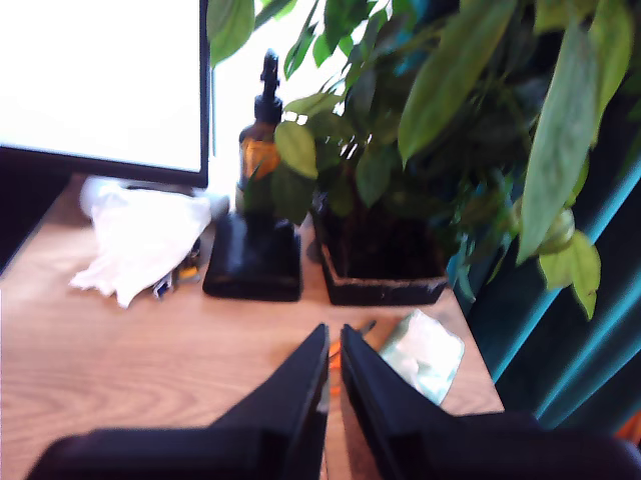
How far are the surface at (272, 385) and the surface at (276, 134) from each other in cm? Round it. I'd say 31 cm.
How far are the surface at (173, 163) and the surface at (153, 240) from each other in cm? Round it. I'd say 9 cm.
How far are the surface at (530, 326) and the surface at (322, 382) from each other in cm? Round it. I'd say 59 cm.
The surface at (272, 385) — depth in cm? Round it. That's 9 cm.
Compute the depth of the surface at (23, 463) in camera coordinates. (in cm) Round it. Its depth is about 31 cm.
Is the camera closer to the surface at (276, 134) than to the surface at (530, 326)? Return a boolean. True
